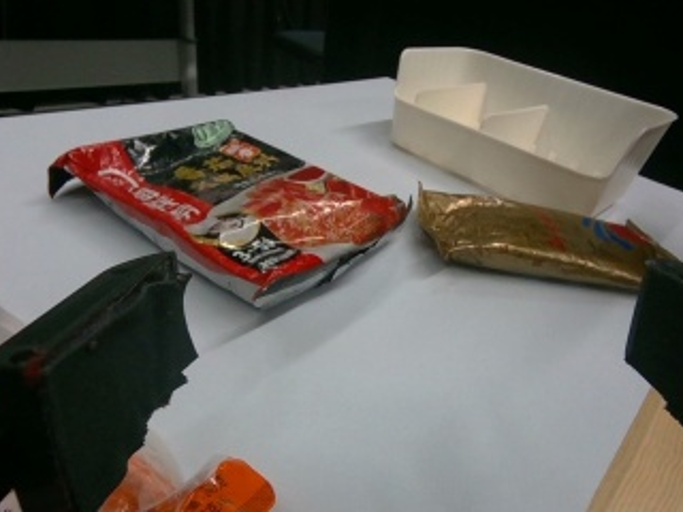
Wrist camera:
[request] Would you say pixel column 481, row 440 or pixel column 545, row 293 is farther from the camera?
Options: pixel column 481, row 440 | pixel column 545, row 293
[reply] pixel column 545, row 293
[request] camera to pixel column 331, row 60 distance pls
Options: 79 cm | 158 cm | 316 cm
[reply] 158 cm
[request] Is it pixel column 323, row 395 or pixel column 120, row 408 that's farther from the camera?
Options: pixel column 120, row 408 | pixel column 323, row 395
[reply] pixel column 323, row 395
